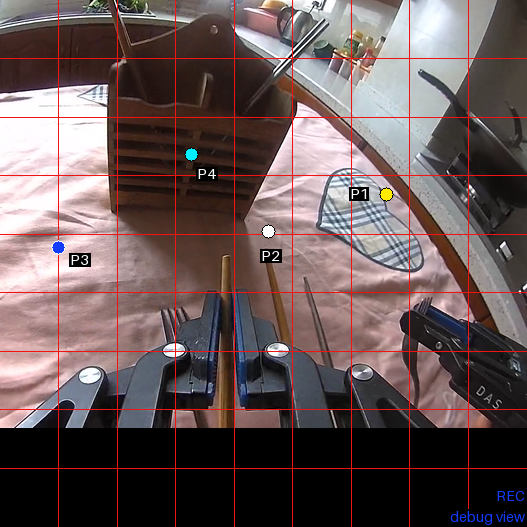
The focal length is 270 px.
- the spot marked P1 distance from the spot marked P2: 275mm
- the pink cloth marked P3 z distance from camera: 181mm
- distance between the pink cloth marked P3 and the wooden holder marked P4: 140mm
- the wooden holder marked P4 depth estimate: 217mm
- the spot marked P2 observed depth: 292mm
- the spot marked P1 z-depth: 454mm
